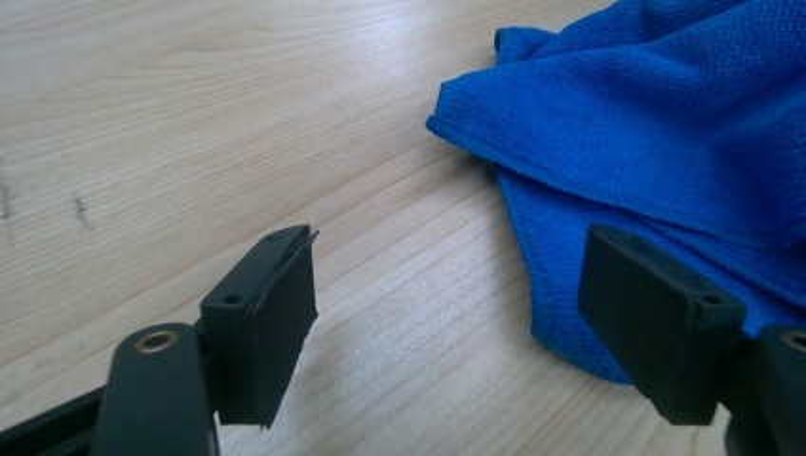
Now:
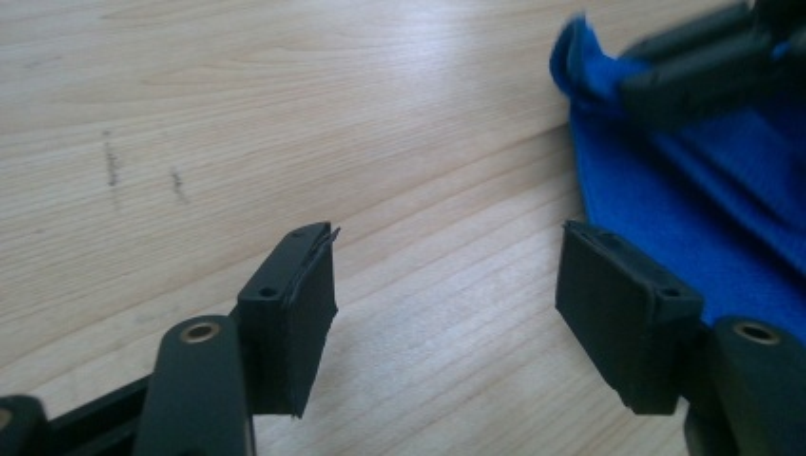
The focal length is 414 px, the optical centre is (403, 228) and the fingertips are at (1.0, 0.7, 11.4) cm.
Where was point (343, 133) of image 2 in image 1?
[262, 137]
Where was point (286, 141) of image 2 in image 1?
[200, 151]
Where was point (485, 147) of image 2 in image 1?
[415, 135]
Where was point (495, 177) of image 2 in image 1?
[424, 167]
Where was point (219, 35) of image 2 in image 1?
[124, 42]
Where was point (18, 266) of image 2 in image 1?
out of view
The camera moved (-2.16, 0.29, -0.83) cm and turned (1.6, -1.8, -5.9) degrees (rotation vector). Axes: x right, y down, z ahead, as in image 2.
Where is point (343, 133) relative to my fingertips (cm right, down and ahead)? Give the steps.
Match in image 1: (262, 137)
Lens distortion: small
With the camera's turn undone = (262, 137) rotated by (-1.6, 1.8, 5.9) degrees = (286, 137)
Parallax in x = 286 − 343 = -57 px
Pixels from centre = 286 − 403 = -117 px
Depth = (focal length × move right − pixels from centre × move ahead) ÷ parallax = (414 × (-2.16) − (-117) × (-0.83)) ÷ (-57) = (-894.24 − 97.11) ÷ (-57) = -991.35 ÷ (-57) = 17.4 cm
Right of the camera = (x − centre x) × depth ÷ focal length = (343 − 403) × 17.4 ÷ 414 = -2.5 cm
Down from the camera = (y − centre y) × depth ÷ focal length = (133 − 228) × 17.4 ÷ 414 = -4.0 cm
From the fingertips = (right, down, depth) − fingertips = (-2.5, -4.0, 17.4) − (1.0, 0.7, 11.4) = (-3.5, -4.7, 6.0) cm
Between the fingers? no
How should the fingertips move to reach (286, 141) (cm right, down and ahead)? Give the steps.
Match in image 1: (200, 151)
Lens distortion: small
With the camera's turn undone = (200, 151) rotated by (-1.6, 1.8, 5.9) degrees = (225, 145)
Parallax in x = 225 − 286 = -61 px
Pixels from centre = 225 − 403 = -178 px
Depth = (focal length × move right − pixels from centre × move ahead) ÷ parallax = (414 × (-2.16) − (-178) × (-0.83)) ÷ (-61) = (-894.24 − 147.74) ÷ (-61) = -1041.98 ÷ (-61) = 17.1 cm
Right of the camera = (x − centre x) × depth ÷ focal length = (286 − 403) × 17.1 ÷ 414 = -4.8 cm
Down from the camera = (y − centre y) × depth ÷ focal length = (141 − 228) × 17.1 ÷ 414 = -3.6 cm
From the fingertips = (right, down, depth) − fingertips = (-4.8, -3.6, 17.1) − (1.0, 0.7, 11.4) = (-5.8, -4.3, 5.7) cm
Between the fingers? no
